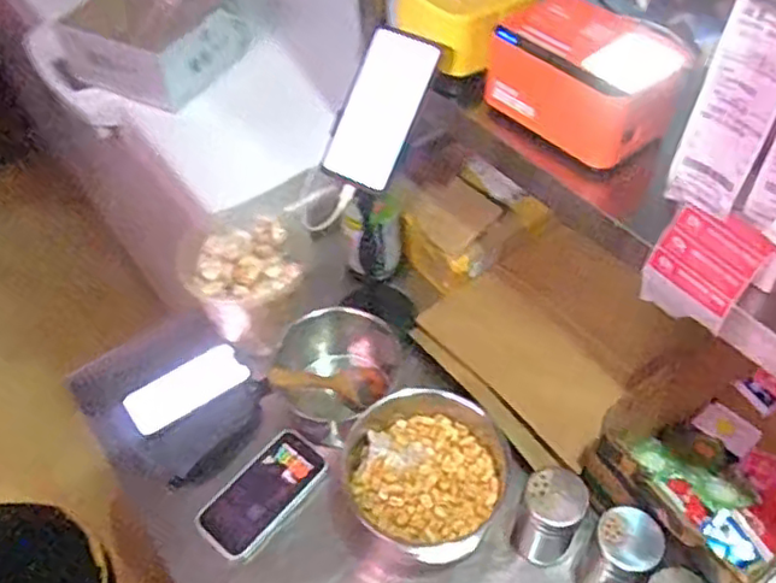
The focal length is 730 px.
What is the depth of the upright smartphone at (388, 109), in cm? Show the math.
Edge pixels: (410, 33), (351, 184)
Physical size across the view ~ 16.8 cm
Size in pixels = sqrt((410 - 351)**2 + (184 - 33)**2) = 162 px
Distance = focal length * physical size / size in pixels = 730 * 16.8 / 162 = 75.7 cm
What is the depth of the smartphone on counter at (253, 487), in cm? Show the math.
Edge pixels: (312, 445), (212, 546)
Physical size across the view ~ 16.3 cm
Size in pixels = sqrt((312 - 212)**2 + (546 - 445)**2) = 142 px
Distance = focal length * physical size / size in pixels = 730 * 16.3 / 142 = 83.8 cm
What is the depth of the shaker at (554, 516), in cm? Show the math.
Edge pixels: (569, 470), (529, 562)
Physical size across the view ~ 10.6 cm
Size in pixels = sqrt((569 - 529)**2 + (562 - 470)**2) = 100 px
Distance = focal length * physical size / size in pixels = 730 * 10.6 / 100 = 77.4 cm
